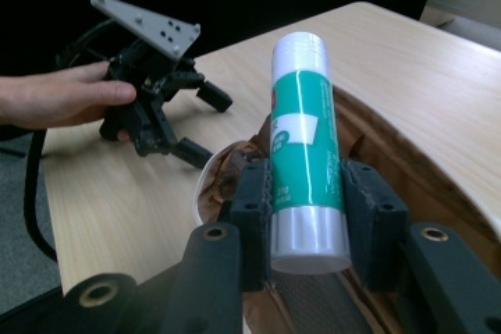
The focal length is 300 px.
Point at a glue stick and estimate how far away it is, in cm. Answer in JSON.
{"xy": [309, 242], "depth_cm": 8.1}
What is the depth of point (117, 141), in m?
0.350
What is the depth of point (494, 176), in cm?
29.1
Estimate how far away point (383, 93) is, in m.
0.387
